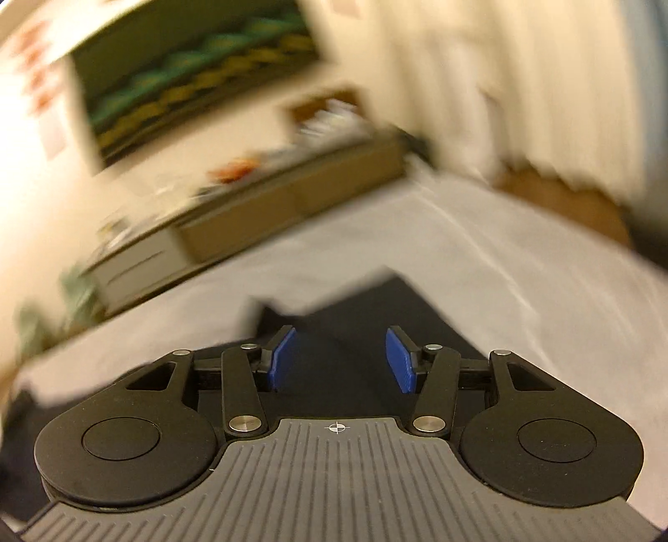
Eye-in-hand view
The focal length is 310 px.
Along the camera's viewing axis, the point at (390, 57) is 5 feet out.
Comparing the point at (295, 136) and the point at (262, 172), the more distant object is the point at (295, 136).
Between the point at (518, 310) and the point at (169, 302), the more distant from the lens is the point at (169, 302).
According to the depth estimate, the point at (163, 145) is 5 feet from the camera.
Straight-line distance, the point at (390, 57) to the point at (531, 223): 5 feet.
